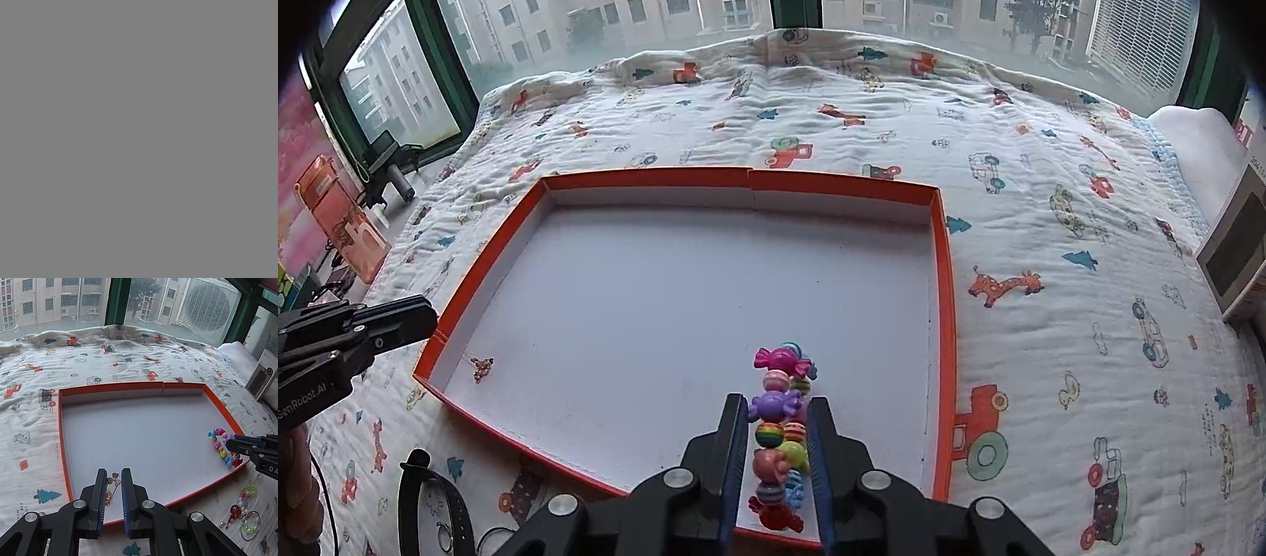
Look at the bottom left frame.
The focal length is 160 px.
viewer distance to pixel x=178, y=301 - 45.3 cm
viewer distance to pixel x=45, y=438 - 18.7 cm
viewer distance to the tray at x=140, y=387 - 27.7 cm
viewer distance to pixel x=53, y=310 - 31.8 cm
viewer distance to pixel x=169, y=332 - 54.2 cm
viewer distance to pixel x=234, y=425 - 27.7 cm
